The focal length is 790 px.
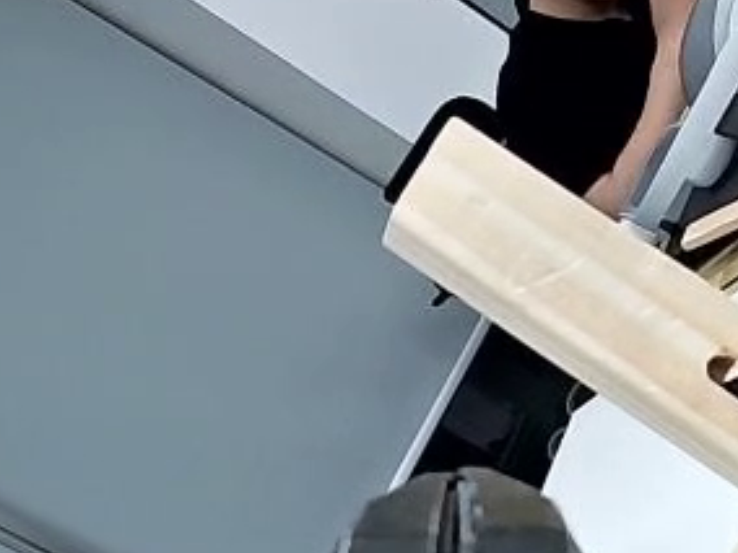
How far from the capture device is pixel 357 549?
7.4 cm

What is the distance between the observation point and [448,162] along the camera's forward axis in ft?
0.71

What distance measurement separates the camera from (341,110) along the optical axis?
1.89 meters

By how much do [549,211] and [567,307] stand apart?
27 mm

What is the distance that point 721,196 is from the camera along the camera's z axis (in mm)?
703

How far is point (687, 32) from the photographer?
718 mm

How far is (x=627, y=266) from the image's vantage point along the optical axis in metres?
0.20

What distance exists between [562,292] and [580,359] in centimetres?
1.8

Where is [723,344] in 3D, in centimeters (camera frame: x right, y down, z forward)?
(9.0, 1.6, 19.4)

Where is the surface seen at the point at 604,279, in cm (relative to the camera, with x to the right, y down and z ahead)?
(6.1, 0.0, 20.3)

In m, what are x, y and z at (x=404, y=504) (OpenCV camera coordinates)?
(0.004, 0.024, 0.082)

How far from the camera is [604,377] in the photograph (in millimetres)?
197

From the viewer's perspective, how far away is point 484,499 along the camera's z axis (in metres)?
0.08

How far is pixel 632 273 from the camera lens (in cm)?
20.3
